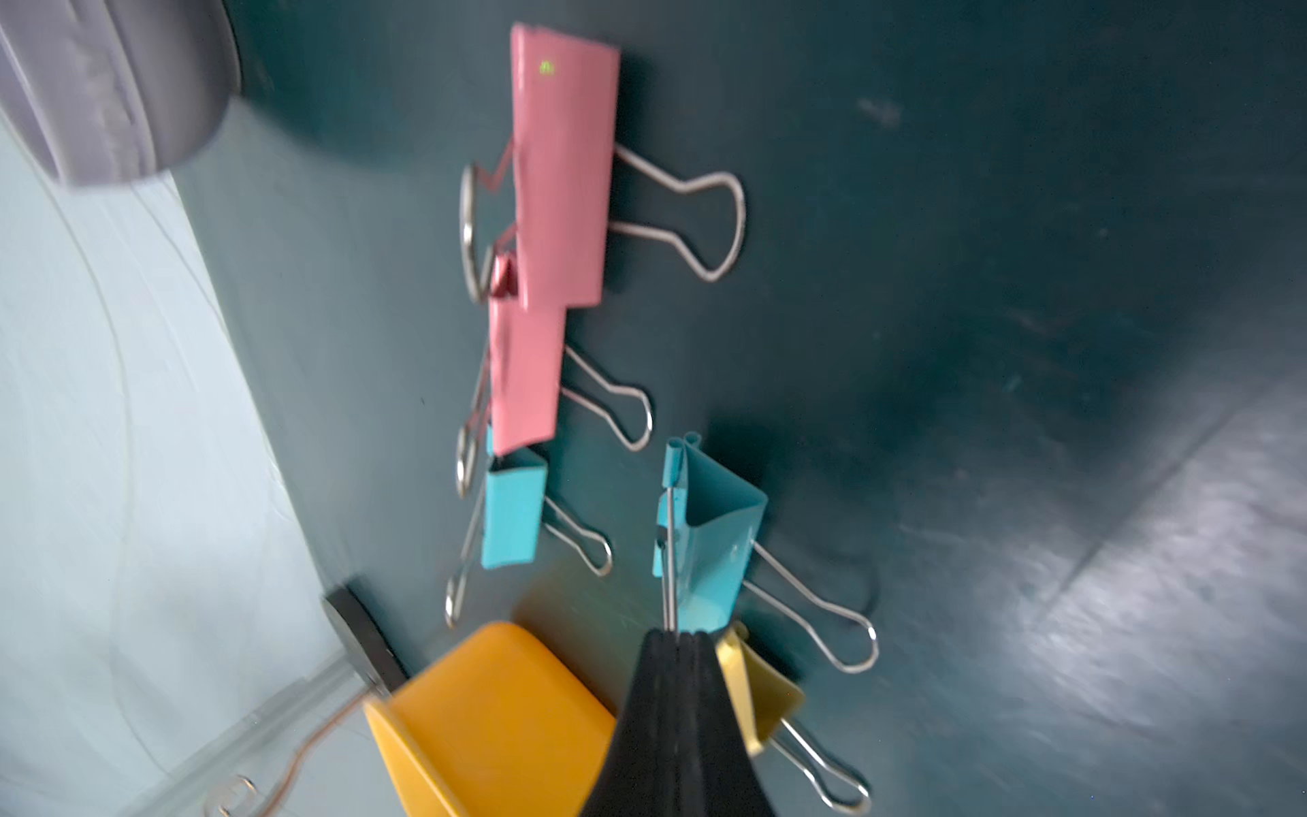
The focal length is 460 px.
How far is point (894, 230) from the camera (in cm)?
7.9
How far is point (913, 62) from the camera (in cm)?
6.9
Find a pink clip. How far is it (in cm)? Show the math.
Position in the image: (565, 69)
Edges: (513, 167), (611, 165)
Span in the image = sqrt((611 - 513)^2 + (167 - 165)^2) = 98 px
Real span ≈ 2.1 cm
Depth = focal length * real span / span in the image = 460 * 2.1 / 98 = 9.9 cm
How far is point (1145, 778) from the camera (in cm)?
8.6
